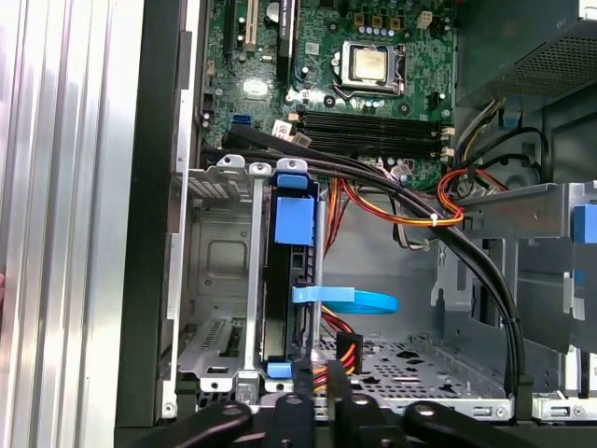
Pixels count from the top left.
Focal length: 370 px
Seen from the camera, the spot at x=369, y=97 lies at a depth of 36.1 centimetres.
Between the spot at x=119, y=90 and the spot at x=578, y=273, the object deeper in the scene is the spot at x=119, y=90.
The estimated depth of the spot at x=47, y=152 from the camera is 34.6 centimetres.
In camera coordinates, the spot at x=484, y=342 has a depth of 29.7 centimetres.
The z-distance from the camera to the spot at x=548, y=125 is 38.0 centimetres.
